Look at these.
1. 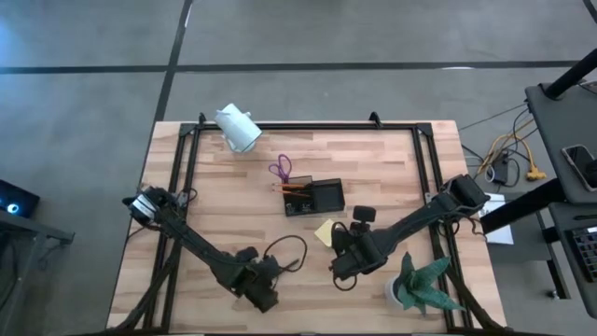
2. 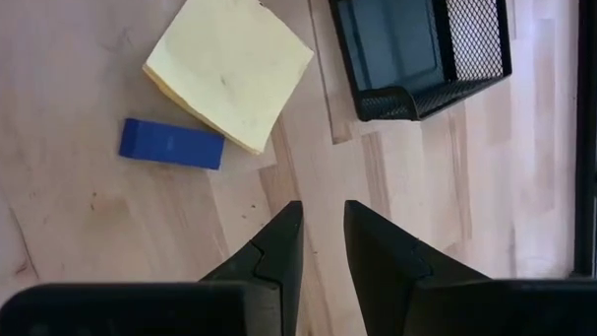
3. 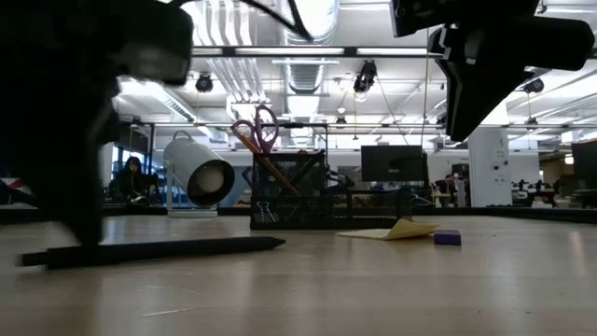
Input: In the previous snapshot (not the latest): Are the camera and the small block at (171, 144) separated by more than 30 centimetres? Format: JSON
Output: {"estimate": false}
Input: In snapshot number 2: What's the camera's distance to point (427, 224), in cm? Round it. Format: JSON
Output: {"estimate_cm": 28}
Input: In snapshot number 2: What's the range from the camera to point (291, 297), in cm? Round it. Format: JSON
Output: {"estimate_cm": 7}
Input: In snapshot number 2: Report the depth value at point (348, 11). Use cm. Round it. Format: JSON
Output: {"estimate_cm": 21}
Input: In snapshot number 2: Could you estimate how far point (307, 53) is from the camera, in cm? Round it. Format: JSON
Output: {"estimate_cm": 20}
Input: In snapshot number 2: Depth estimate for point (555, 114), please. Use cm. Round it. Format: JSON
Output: {"estimate_cm": 37}
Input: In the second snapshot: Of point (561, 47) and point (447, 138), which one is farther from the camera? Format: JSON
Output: {"estimate": "point (561, 47)"}
